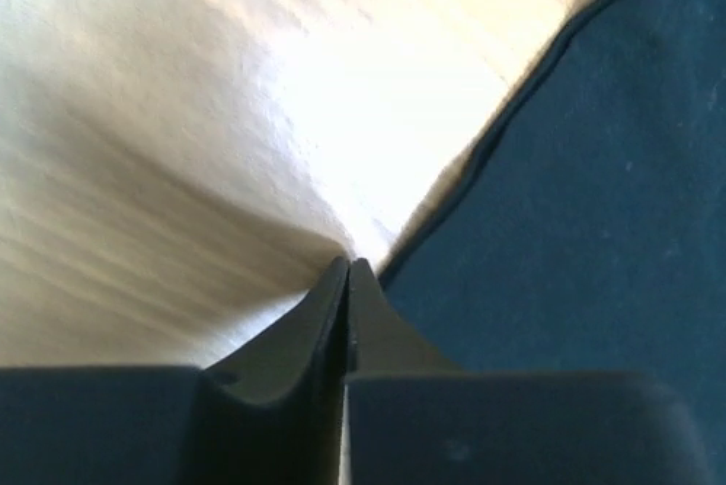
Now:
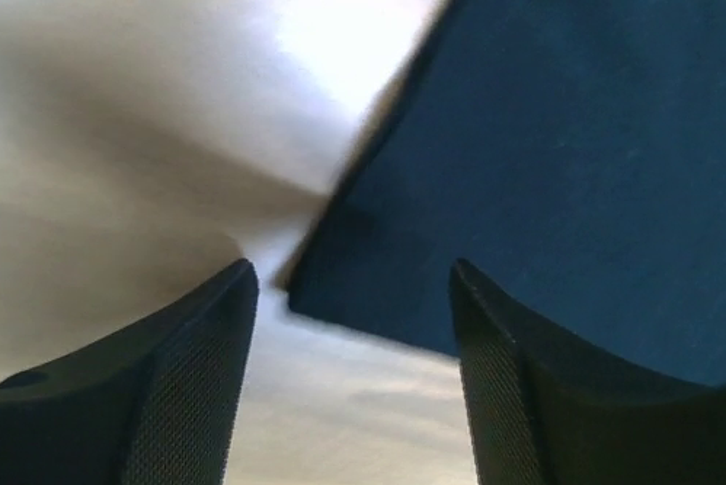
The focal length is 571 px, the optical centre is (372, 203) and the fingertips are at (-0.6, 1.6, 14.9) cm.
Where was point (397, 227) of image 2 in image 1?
[443, 305]
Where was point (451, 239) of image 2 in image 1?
[492, 320]
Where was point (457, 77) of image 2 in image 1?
[518, 164]
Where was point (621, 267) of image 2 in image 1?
[651, 364]
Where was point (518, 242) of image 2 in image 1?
[555, 329]
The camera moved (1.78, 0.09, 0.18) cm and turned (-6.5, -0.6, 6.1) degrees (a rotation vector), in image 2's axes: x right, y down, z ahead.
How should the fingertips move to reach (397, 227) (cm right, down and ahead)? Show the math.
In image 1: (443, 305)
Lens distortion: small
Corrected for the turn = (443, 305) rotated by (6.5, 0.6, -6.1) degrees = (455, 231)
Shift in x = 455 − 397 = 58 px
Pixels from centre = 455 − 372 = 83 px
Depth = (focal length × move right − pixels from centre × move ahead) ÷ shift = (571 × 1.78 − 83 × 0.18) ÷ 58 = (1016.38 − 14.94) ÷ 58 = 1001.44 ÷ 58 = 17.3 cm
Right of the camera = (x − centre x) × depth ÷ focal length = (397 − 372) × 17.3 ÷ 571 = 0.8 cm
Down from the camera = (y − centre y) × depth ÷ focal length = (227 − 203) × 17.3 ÷ 571 = 0.7 cm
Offset = (right, down, depth) − fingertips = (0.8, 0.7, 17.3) − (-0.6, 1.6, 14.9) = (1.4, -0.9, 2.4) cm
Between the fingers? no
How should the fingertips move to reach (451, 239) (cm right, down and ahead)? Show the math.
In image 1: (492, 320)
Lens distortion: small
Corrected for the turn = (492, 320) rotated by (6.5, 0.6, -6.1) degrees = (505, 241)
Shift in x = 505 − 451 = 54 px
Pixels from centre = 505 − 372 = 133 px
Depth = (focal length × move right − pixels from centre × move ahead) ÷ shift = (571 × 1.78 − 133 × 0.18) ÷ 54 = (1016.38 − 23.94) ÷ 54 = 992.44 ÷ 54 = 18.4 cm
Right of the camera = (x − centre x) × depth ÷ focal length = (451 − 372) × 18.4 ÷ 571 = 2.5 cm
Down from the camera = (y − centre y) × depth ÷ focal length = (239 − 203) × 18.4 ÷ 571 = 1.2 cm
Offset = (right, down, depth) − fingertips = (2.5, 1.2, 18.4) − (-0.6, 1.6, 14.9) = (3.1, -0.4, 3.5) cm
Between the fingers? no
